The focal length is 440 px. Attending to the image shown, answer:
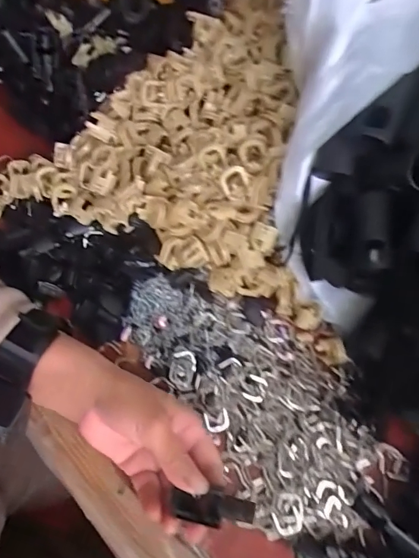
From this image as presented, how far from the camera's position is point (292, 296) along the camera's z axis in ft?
1.307

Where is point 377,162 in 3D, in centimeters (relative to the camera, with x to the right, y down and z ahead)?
(12.2, -8.5, 35.0)

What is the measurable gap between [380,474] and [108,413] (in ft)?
0.733

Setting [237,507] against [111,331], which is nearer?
[237,507]

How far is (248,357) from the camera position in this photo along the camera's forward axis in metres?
0.370

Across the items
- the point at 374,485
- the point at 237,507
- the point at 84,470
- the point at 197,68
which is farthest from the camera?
the point at 197,68

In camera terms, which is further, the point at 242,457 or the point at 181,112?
the point at 181,112

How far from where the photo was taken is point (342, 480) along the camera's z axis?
0.343 m

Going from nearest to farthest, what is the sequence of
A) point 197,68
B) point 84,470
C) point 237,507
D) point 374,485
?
point 237,507 < point 84,470 < point 374,485 < point 197,68

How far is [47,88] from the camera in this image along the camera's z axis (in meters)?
0.425

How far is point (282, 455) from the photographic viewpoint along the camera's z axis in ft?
1.132

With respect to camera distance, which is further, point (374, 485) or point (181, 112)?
point (181, 112)

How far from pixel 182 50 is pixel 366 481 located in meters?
0.389

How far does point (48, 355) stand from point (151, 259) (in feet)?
0.396

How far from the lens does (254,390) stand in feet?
1.183

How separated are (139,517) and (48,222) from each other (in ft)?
0.845

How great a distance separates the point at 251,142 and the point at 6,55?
275mm

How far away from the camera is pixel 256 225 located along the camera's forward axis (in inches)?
14.59

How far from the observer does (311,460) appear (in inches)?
13.52

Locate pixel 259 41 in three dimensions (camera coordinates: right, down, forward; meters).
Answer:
(0.040, -0.201, 0.398)

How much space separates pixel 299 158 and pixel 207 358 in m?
0.171

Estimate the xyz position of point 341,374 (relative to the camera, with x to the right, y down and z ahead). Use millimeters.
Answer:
(110, 83, 384)

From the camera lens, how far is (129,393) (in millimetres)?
292
